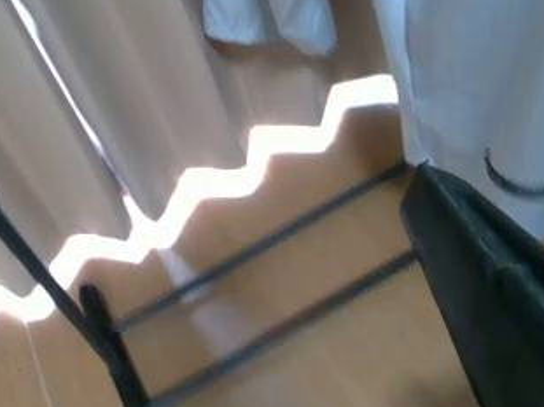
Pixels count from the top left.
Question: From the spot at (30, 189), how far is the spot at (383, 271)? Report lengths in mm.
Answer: 608 mm

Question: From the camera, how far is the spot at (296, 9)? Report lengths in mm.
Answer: 810 mm

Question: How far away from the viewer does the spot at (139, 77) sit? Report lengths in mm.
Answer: 940 mm

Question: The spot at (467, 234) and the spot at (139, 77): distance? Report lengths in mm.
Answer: 838 mm

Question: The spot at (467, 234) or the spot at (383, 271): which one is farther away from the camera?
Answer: The spot at (383, 271)

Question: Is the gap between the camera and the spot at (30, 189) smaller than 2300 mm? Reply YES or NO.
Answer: YES

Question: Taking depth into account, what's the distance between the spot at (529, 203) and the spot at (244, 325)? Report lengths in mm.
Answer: 450 mm

